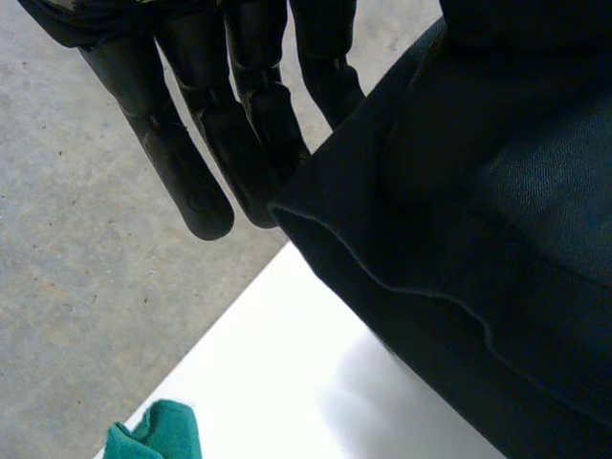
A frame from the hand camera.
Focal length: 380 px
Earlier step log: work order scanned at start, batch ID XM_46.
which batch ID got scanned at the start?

The batch ID scanned at the start was XM_46.

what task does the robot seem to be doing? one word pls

Folding

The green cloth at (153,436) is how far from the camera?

The green cloth at (153,436) sits about 39 cm away.

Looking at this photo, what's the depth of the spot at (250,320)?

Around 48 cm.

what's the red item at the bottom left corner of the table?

It's teal green, not red; looks like cloth

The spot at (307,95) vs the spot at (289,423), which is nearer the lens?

The spot at (289,423) is nearer.

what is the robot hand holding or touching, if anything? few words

Seems to be touching dark fabric

